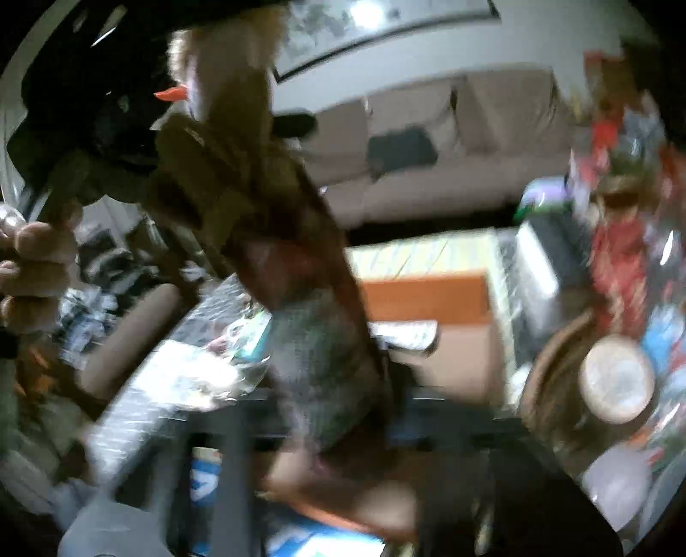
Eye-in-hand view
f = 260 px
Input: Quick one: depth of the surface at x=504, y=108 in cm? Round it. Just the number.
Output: 101
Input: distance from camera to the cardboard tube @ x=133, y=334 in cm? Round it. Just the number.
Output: 91
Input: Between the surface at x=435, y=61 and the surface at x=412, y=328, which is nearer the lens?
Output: surface at x=412, y=328
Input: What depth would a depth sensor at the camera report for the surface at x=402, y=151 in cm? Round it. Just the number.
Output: 126
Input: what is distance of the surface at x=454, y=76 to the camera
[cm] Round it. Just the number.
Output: 114
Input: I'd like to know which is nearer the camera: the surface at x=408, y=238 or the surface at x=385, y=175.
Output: surface at x=408, y=238
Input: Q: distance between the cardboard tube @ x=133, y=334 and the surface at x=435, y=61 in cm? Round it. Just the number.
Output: 235
